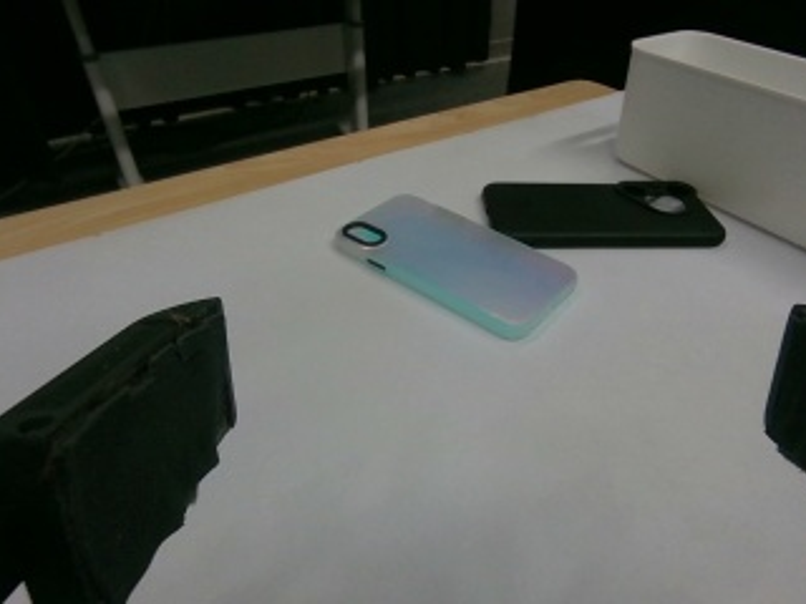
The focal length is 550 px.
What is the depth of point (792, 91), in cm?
42.2
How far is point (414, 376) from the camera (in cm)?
27.2
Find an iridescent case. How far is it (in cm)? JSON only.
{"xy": [502, 283], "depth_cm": 32.0}
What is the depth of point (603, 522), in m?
0.217
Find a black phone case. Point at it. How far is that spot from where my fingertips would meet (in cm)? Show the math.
Where the fingertips would meet: at (494, 338), depth ≈ 11.4 cm
Black phone case: at (557, 215), depth ≈ 38.1 cm
Forward = object depth - fingertip depth = 38.1 - 11.4 = 26.7 cm
Right of the fingertips ≈ 6.7 cm
Down from the fingertips ≈ -6.9 cm
Distance = √(forward² + right² + down²) = √(26.7² + 6.7² + (-6.9)²) = 28.4 cm
